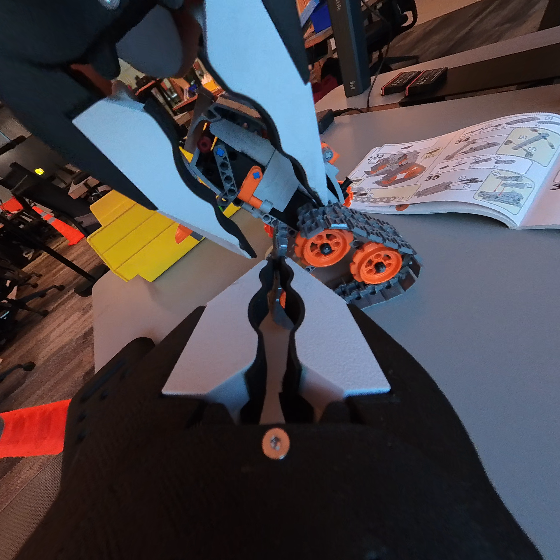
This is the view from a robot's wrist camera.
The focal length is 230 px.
Is the tracked brick vehicle at (348,242) further back in the scene than the spot at (173,108)?
no
Please identify which of the spot at (66,172) and the spot at (283,124) is nearest the camera.
spot at (283,124)
How far back from the lens is the spot at (82,152) (inches)? Roughly is fine.
4
Which of these is closer to the viewer: the spot at (451,301) or the spot at (35,229)?
spot at (451,301)
For this image, determine the depth of the spot at (397,281). Measure in inches. Roughly is fine.
7
